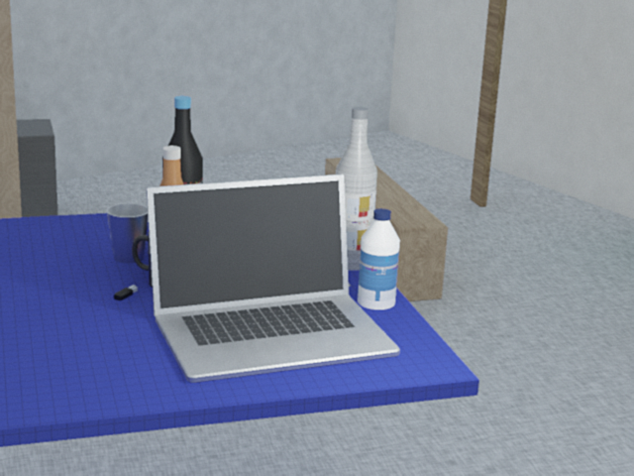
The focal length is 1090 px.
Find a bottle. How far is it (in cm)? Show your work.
Pixel: (378, 263)
Edge pixels: (375, 309), (382, 209)
Size in pixels = sqrt((382 - 375)**2 + (309 - 209)**2) = 100 px
Physical size ~ 17.5 cm
Distance = focal length * physical size / size in pixels = 1090 * 17.5 / 100 = 190.8 cm
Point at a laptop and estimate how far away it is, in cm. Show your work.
Pixel: (257, 278)
Edge pixels: (152, 287), (346, 262)
Size in pixels = sqrt((346 - 152)**2 + (287 - 262)**2) = 196 px
Physical size ~ 34.1 cm
Distance = focal length * physical size / size in pixels = 1090 * 34.1 / 196 = 189.6 cm
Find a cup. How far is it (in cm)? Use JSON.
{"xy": [127, 230], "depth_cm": 200.8}
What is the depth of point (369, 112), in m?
5.916
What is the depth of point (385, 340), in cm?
174.8
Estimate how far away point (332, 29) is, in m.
5.595
